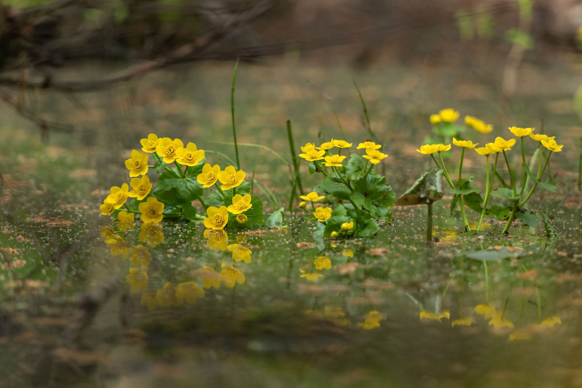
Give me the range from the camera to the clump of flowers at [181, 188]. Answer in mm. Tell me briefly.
That's 1209 millimeters.
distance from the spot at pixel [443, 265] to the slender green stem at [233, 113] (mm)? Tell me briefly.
About 359 millimeters apart.
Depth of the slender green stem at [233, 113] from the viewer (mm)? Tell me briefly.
Around 1235 millimeters.
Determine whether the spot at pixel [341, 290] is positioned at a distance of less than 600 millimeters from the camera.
No
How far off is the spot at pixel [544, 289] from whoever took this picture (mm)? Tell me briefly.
1006 millimeters from the camera.
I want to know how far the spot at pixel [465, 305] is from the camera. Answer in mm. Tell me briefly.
Looks like 972 millimeters.
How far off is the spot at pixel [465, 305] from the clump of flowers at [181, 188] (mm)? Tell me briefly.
It's about 422 millimeters.
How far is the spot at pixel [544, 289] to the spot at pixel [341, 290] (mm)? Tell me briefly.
I get 220 millimeters.
